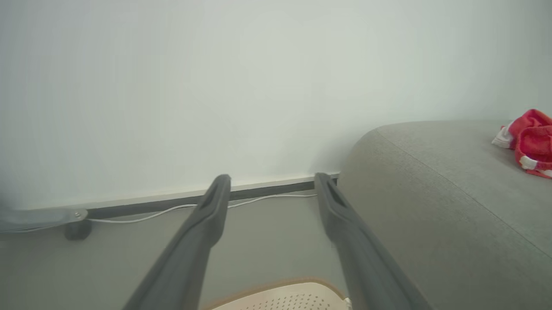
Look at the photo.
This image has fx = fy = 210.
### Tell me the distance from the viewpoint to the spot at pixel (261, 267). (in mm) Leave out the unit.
572

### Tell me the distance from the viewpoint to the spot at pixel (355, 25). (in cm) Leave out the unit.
53.2

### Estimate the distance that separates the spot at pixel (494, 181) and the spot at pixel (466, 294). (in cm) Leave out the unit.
20.8

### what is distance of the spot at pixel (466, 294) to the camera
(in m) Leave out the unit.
0.345

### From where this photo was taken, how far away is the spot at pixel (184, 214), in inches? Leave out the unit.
26.4

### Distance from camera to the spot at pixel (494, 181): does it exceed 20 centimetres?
Yes

